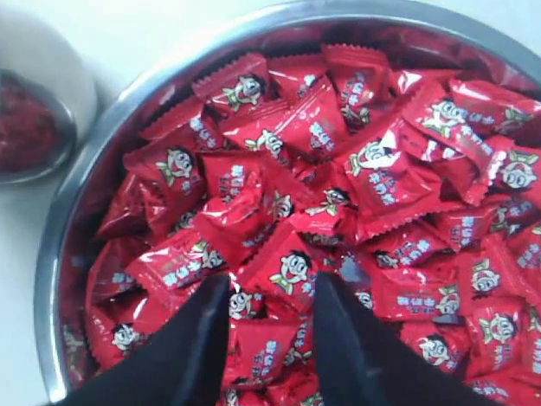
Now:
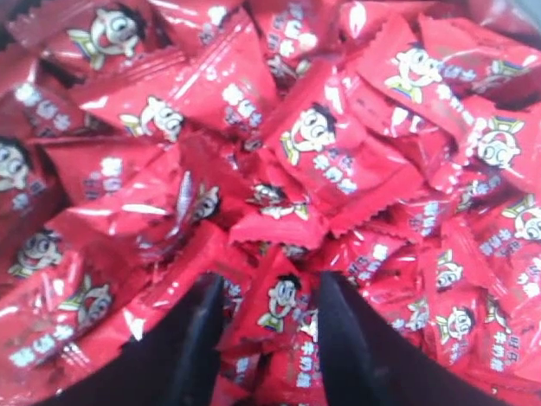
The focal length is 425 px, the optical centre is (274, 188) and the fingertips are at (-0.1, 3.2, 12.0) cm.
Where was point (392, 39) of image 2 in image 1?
[428, 95]
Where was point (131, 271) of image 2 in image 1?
[235, 249]
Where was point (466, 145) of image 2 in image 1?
[488, 169]
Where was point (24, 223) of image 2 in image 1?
[185, 200]
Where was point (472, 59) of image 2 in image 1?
[490, 108]
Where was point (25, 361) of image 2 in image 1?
[171, 282]
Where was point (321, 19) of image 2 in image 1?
[377, 82]
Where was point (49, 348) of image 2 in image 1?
[185, 276]
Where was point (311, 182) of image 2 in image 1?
[363, 191]
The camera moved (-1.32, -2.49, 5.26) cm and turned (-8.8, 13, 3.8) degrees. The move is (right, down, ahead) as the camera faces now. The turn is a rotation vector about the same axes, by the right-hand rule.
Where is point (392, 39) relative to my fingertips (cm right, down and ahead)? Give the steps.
In image 1: (428, 95)
Lens distortion: small
Without the rotation = (428, 95) rotated by (8.8, -13, -3.8) degrees = (322, 23)
Shift in x = 322 - 392 = -70 px
Pixels from centre = 322 - 274 = 48 px
Depth = (focal length × move right - pixels from centre × move ahead) / shift = (425 × (-1.32) - 48 × 5.26) / (-70) = (-561 - 252.48) / (-70) = -813.48 / (-70) = 11.6 cm
Right of the camera = (x - centre x) × depth / focal length = (392 - 274) × 11.6 / 425 = 3.2 cm
Down from the camera = (y - centre y) × depth / focal length = (39 - 188) × 11.6 / 425 = -4.1 cm
From the fingertips = (right, down, depth) - fingertips = (3.2, -4.1, 11.6) - (-0.1, 3.2, 12.0) = (3.3, -7.3, -0.4) cm
Between the fingers? no
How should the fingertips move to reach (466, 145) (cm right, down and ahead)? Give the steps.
In image 1: (488, 169)
Lens distortion: small
Without the rotation = (488, 169) rotated by (8.8, -13, -3.8) degrees = (377, 96)
Shift in x = 377 - 466 = -89 px
Pixels from centre = 377 - 274 = 103 px
Depth = (focal length × move right - pixels from centre × move ahead) / shift = (425 × (-1.32) - 103 × 5.26) / (-89) = (-561 - 541.78) / (-89) = -1102.78 / (-89) = 12.4 cm
Right of the camera = (x - centre x) × depth / focal length = (466 - 274) × 12.4 / 425 = 5.6 cm
Down from the camera = (y - centre y) × depth / focal length = (145 - 188) × 12.4 / 425 = -1.3 cm
From the fingertips = (right, down, depth) - fingertips = (5.6, -1.3, 12.4) - (-0.1, 3.2, 12.0) = (5.7, -4.5, 0.4) cm
Between the fingers? no
